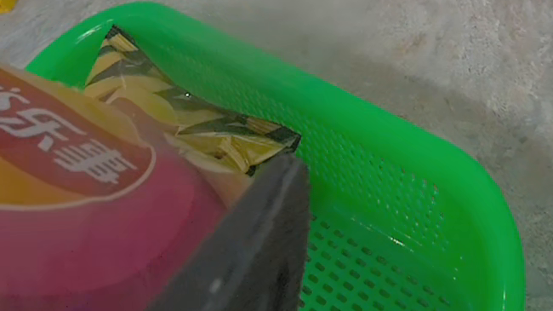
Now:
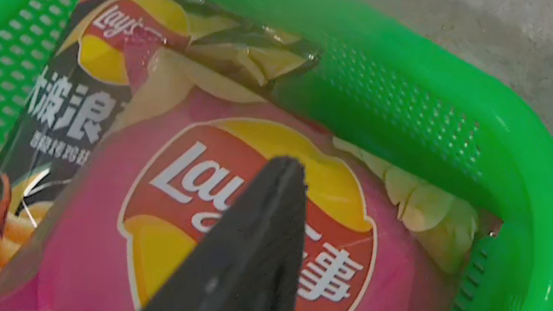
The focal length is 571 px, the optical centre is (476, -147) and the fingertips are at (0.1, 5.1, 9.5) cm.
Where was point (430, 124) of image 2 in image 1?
[396, 196]
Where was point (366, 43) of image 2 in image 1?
[339, 122]
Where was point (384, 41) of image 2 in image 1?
[356, 120]
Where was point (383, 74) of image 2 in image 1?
[354, 152]
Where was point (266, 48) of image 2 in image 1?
[247, 137]
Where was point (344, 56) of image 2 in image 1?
[319, 138]
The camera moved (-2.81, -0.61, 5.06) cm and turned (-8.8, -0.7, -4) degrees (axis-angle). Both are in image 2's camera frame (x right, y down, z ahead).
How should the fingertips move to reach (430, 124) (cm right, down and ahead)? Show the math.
Same point in image 1: (396, 196)
Lens distortion: small, but non-square pixels can throw off triangulation
Depth by eye ≈ 30.6 cm
Right of the camera ≈ -2.5 cm
Down from the camera ≈ 13.5 cm
From the fingertips = (right, down, depth) - fingertips = (-2.5, 13.5, 30.6) - (0.1, 5.1, 9.5) = (-2.6, 8.4, 21.1) cm
Between the fingers? no
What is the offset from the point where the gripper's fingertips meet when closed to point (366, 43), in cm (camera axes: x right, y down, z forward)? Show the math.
Same point in image 1: (339, 122)
Lens distortion: small, but non-square pixels can throw off triangulation
Depth by eye ≈ 30.6 cm
Right of the camera ≈ -5.9 cm
Down from the camera ≈ 9.4 cm
From the fingertips = (right, down, depth) - fingertips = (-5.9, 9.4, 30.6) - (0.1, 5.1, 9.5) = (-6.0, 4.3, 21.1) cm
Between the fingers? no
